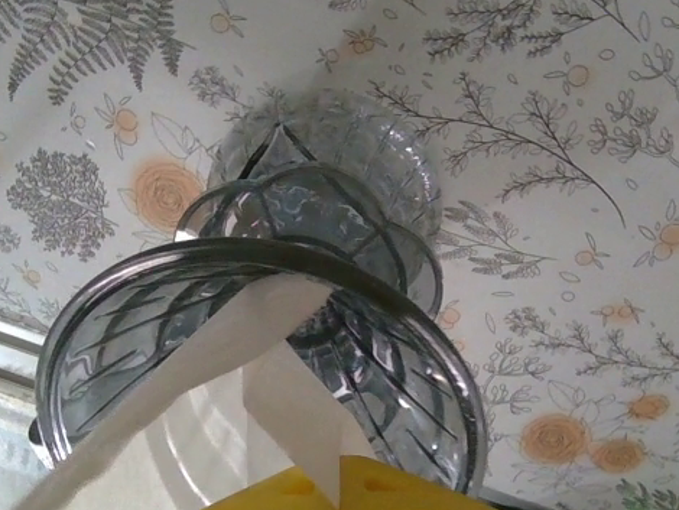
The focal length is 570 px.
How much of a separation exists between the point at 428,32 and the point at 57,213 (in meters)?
0.212

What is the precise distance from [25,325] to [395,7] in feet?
0.906

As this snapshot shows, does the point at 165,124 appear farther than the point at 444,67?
Yes

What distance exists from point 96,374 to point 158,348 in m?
0.016

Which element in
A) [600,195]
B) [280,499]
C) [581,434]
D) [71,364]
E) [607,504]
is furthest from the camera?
[607,504]

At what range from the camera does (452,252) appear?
0.291m

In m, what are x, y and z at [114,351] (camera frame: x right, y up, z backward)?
(-0.054, -0.023, -0.134)

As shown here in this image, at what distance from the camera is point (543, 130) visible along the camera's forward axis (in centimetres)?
26.2

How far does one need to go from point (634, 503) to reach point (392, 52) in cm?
31.3

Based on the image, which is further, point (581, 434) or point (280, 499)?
point (581, 434)

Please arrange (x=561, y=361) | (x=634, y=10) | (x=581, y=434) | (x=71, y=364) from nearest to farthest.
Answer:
(x=71, y=364)
(x=634, y=10)
(x=561, y=361)
(x=581, y=434)

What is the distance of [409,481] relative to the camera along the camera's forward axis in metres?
0.079

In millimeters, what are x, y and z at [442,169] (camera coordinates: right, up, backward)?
(50, 41, -273)

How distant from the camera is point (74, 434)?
133mm

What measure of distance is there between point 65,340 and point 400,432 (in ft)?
0.289

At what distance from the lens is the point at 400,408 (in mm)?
153

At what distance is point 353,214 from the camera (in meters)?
0.177

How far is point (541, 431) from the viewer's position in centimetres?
33.5

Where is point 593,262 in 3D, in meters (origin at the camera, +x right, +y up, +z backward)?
(0.128, -0.004, -0.287)

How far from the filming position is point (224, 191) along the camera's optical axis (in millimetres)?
181

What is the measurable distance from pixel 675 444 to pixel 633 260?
0.422 feet

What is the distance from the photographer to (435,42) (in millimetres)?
249
